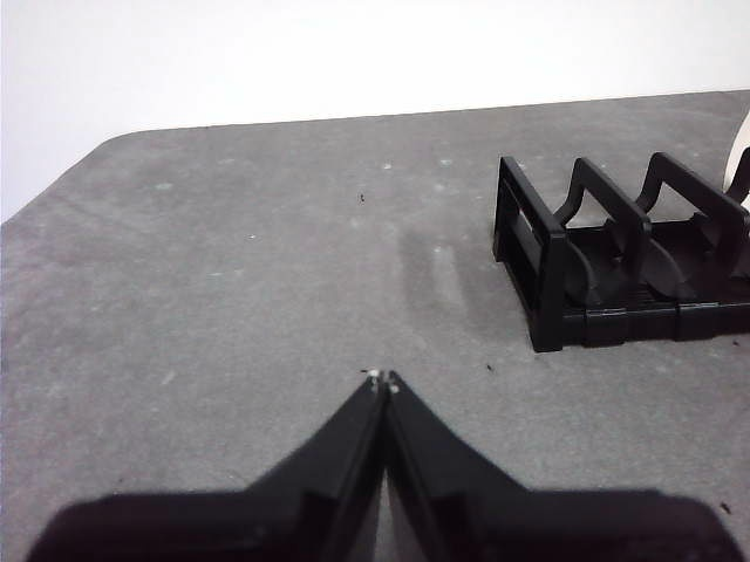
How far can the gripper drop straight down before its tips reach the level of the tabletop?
0.117 m
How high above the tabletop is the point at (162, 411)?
0.000 m
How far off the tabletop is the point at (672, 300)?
0.019 m
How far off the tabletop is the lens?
0.212 m
